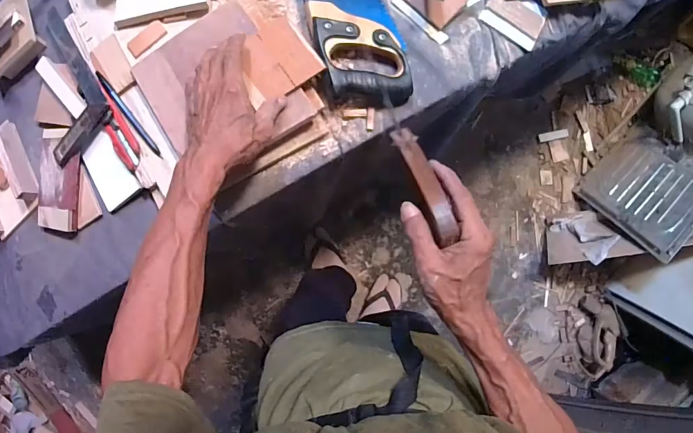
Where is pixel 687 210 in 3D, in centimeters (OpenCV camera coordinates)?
(101.9, -1.5, 95.6)

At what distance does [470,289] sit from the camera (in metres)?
0.364

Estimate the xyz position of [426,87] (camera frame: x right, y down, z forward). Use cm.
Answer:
(10.5, -16.4, 52.0)

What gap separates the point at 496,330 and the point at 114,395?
33.7 cm

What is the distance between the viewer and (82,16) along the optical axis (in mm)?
481

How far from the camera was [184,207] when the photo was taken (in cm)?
35.6

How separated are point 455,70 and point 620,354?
5.059 ft

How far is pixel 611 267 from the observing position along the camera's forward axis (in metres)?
1.234

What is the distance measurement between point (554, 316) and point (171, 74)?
1378 millimetres

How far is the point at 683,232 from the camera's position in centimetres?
93.4

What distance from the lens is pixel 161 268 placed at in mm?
327

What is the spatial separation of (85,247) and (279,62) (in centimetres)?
36.5

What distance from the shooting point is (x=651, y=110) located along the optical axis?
125.4 centimetres

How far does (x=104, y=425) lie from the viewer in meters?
0.232

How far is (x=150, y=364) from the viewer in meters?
0.295

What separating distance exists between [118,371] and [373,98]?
40.8cm

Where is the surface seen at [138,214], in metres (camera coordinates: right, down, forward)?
(-0.272, -0.003, 0.510)
